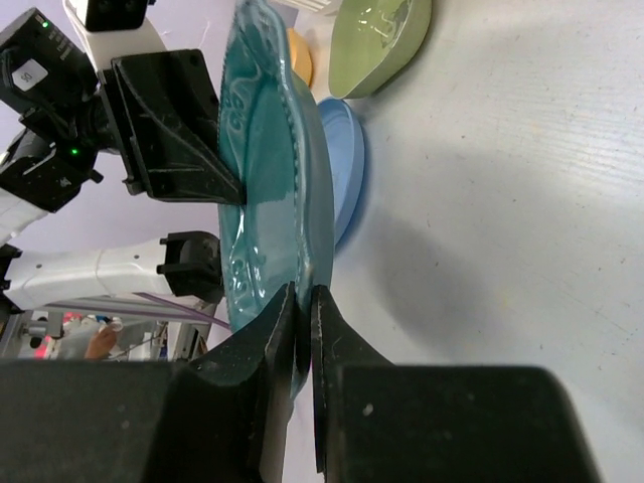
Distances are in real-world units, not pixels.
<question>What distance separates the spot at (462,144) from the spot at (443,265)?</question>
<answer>Roughly 8.8 cm</answer>
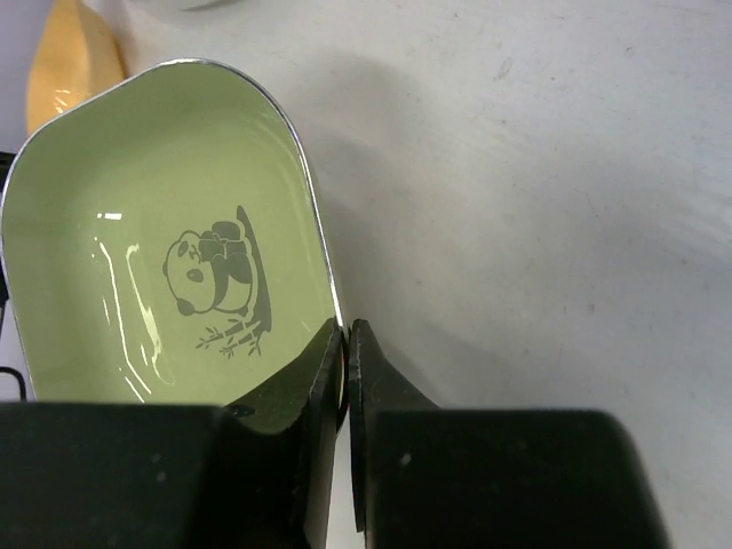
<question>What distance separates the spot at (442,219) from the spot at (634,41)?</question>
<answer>Roughly 8.2 cm</answer>
